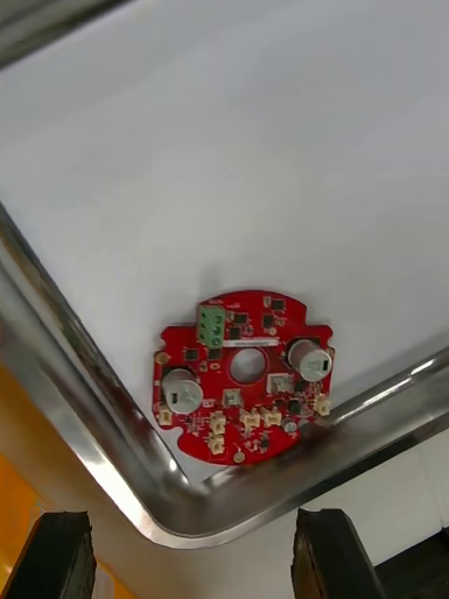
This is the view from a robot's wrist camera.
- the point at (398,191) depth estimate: 21.5cm
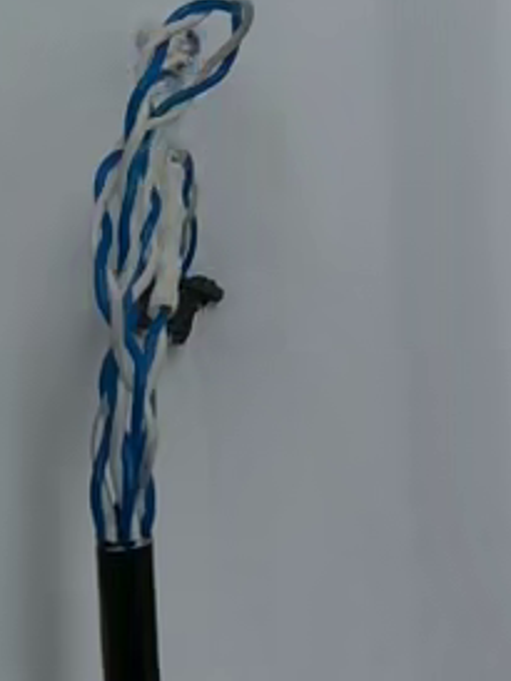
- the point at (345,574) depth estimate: 15.5cm
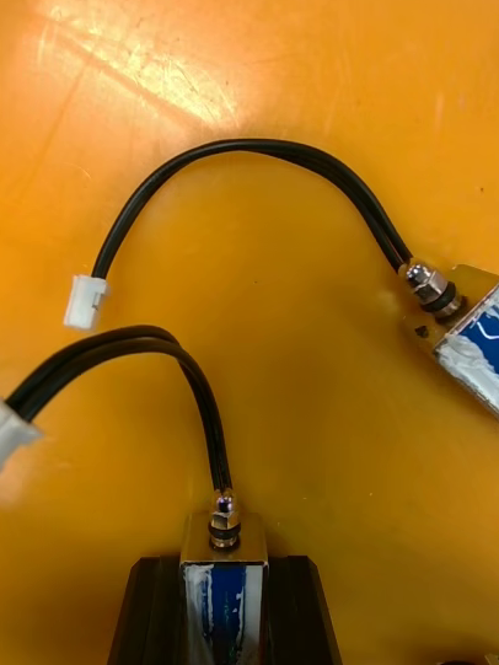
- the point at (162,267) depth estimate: 8.4cm
